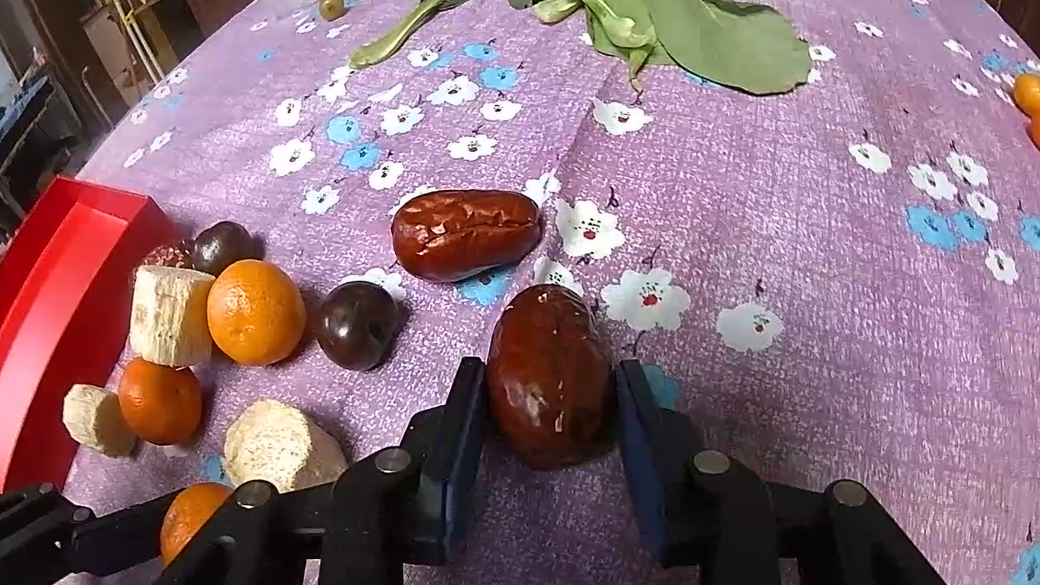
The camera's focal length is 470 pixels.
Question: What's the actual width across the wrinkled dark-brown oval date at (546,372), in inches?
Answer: 1.2 inches

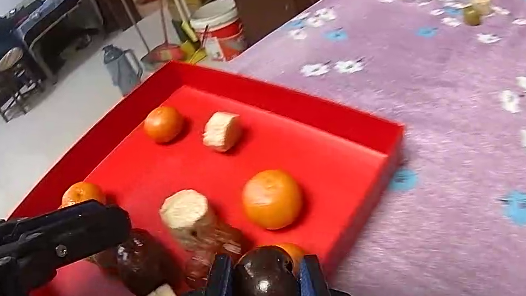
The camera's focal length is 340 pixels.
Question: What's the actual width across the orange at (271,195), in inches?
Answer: 1.4 inches

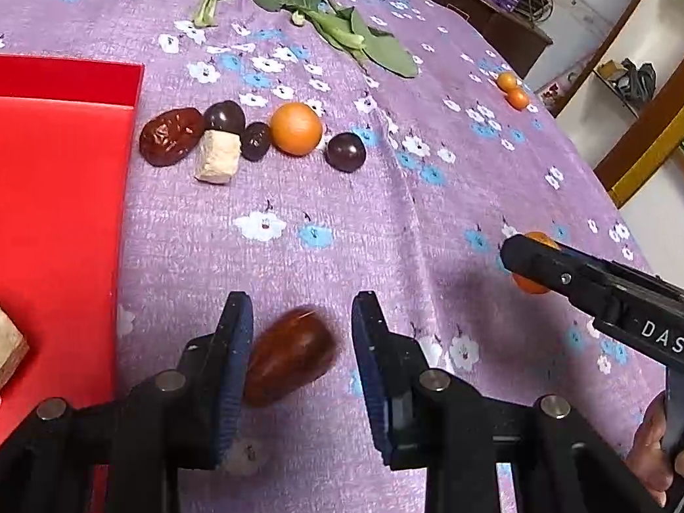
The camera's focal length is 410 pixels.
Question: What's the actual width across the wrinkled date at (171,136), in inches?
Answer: 1.1 inches

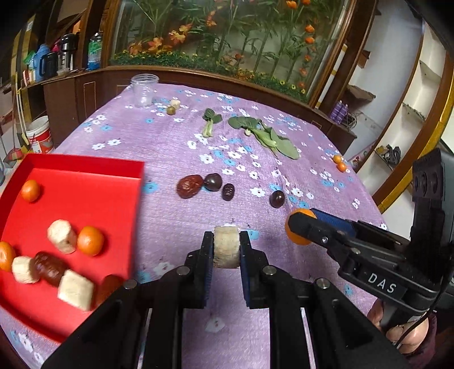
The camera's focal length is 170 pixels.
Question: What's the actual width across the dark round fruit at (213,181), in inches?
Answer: 1.1 inches

